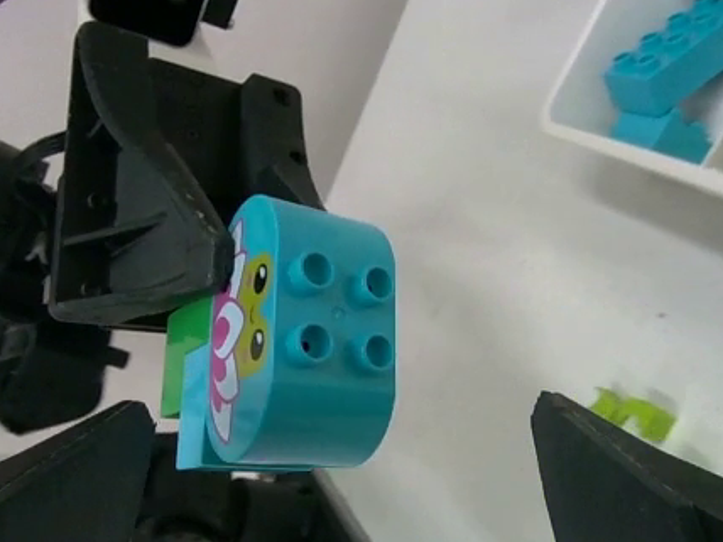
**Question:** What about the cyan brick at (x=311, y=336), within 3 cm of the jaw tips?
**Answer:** yes

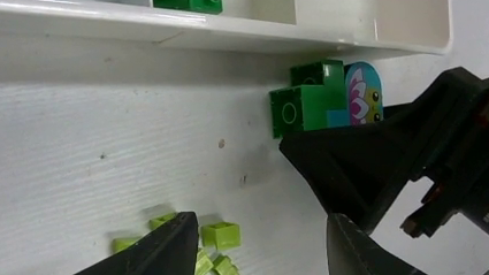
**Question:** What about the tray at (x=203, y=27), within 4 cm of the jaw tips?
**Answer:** no

